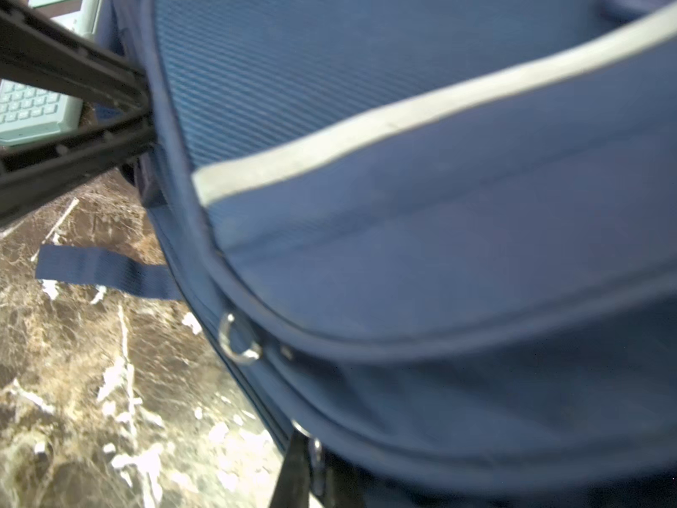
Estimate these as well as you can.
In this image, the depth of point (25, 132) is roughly 222 mm.
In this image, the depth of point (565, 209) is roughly 67 mm.
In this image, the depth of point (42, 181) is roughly 78 mm.
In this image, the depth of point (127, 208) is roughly 208 mm.
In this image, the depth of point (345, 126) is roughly 75 mm.
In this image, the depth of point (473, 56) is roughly 79 mm.
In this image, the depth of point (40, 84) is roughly 94 mm.
